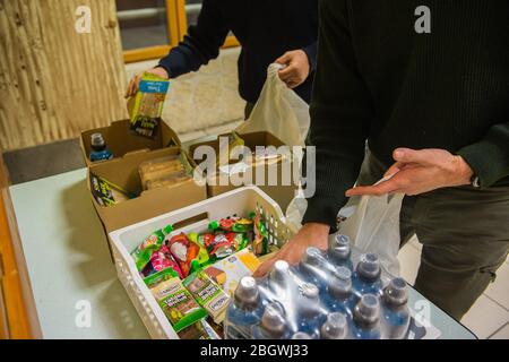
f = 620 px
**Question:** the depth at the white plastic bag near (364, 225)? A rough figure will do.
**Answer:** Approximately 113 cm.

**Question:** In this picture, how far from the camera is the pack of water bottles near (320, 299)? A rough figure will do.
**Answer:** Maybe 96 cm.

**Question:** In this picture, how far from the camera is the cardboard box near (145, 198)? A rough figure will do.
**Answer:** The camera is 123 cm from the cardboard box near (145, 198).

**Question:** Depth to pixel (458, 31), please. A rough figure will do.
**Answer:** About 102 cm from the camera.

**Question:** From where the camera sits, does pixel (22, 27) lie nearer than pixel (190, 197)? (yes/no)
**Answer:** no

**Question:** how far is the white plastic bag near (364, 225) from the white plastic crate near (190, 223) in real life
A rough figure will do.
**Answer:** Approximately 37 cm.

